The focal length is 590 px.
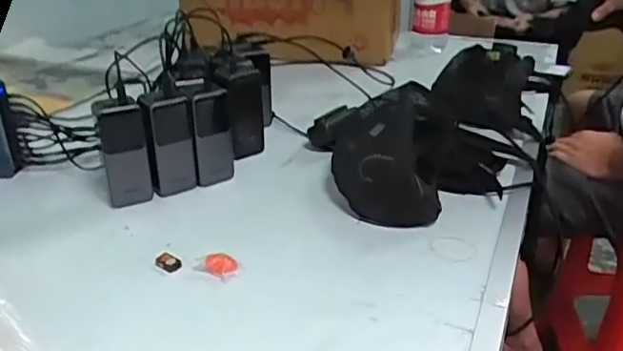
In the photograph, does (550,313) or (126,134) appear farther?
(550,313)

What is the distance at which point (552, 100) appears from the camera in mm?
1538

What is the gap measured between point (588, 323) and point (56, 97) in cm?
144.3

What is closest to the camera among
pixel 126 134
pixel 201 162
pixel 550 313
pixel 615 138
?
pixel 126 134

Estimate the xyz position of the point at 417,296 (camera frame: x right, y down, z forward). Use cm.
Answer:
(10.8, 12.2, 59.5)

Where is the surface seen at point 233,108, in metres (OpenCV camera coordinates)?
(-0.110, -0.096, 0.836)

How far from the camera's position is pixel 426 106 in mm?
861

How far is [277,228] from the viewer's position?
0.72 m

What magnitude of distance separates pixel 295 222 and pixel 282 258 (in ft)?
0.29

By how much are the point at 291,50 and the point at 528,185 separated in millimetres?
446

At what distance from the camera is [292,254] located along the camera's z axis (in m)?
0.66

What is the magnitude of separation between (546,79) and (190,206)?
1.10 m

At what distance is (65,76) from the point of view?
45.82 inches

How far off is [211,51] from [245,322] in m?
0.48

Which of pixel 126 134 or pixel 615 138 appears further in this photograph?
pixel 615 138

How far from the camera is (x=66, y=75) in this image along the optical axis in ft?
3.81

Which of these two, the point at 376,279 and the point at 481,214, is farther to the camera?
the point at 481,214

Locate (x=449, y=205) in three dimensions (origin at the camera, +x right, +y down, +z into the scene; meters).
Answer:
(0.188, 0.041, 0.802)

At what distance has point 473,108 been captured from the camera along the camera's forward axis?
40.00 inches

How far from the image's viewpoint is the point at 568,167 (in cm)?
119.0

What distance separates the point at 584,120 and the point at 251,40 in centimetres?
127.6

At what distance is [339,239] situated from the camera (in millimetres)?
690

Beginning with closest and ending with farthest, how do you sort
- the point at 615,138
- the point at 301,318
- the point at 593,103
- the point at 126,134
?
the point at 301,318
the point at 126,134
the point at 615,138
the point at 593,103
